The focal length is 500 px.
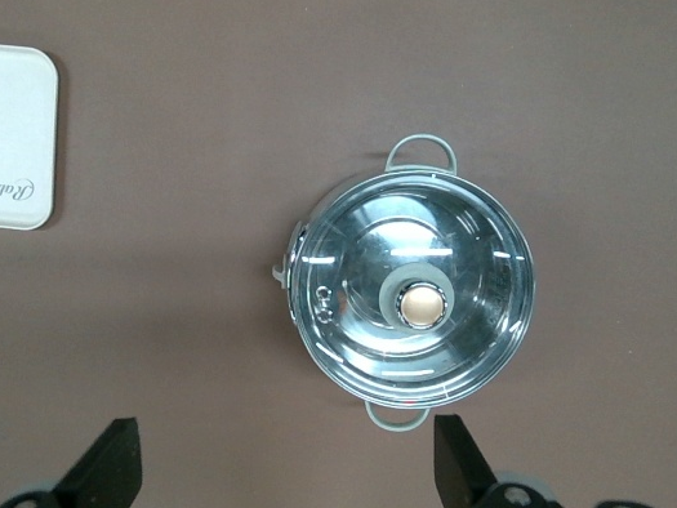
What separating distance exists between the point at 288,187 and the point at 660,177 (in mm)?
457

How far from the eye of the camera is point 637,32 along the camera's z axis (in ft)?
1.954

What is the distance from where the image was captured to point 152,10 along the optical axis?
58.0 centimetres

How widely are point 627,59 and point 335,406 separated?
0.556 m

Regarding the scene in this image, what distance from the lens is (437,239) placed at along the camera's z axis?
56.9cm

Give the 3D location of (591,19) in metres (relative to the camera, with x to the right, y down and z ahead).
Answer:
(0.300, -0.278, 0.593)

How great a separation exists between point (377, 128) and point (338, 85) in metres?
0.069

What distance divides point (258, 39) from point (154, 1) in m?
0.133

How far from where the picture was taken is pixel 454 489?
0.128m

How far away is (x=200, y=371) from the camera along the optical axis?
640 mm

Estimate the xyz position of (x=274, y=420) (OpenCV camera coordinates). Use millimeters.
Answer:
(-84, 217, 651)

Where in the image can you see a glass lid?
(414, 299)

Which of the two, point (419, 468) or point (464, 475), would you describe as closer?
point (464, 475)

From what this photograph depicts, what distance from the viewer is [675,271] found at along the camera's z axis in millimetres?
635

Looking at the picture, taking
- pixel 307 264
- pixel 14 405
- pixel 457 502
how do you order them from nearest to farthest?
pixel 457 502 → pixel 307 264 → pixel 14 405

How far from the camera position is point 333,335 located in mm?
523

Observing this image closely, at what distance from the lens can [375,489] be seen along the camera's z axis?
2.186 feet

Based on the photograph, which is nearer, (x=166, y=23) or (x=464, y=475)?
(x=464, y=475)
